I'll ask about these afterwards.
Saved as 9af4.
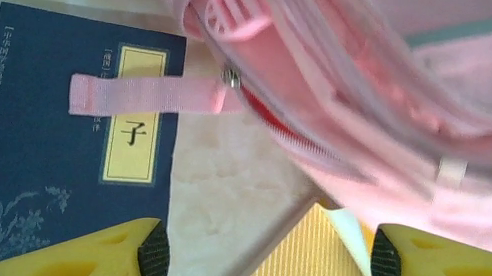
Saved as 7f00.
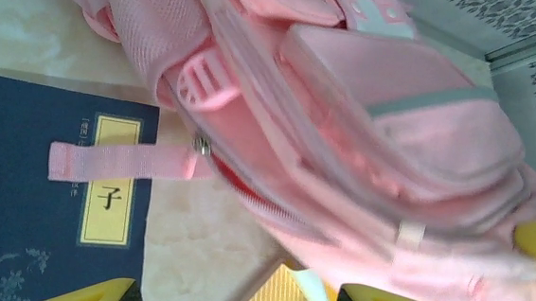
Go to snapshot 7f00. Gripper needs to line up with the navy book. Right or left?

left

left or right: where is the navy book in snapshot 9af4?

left

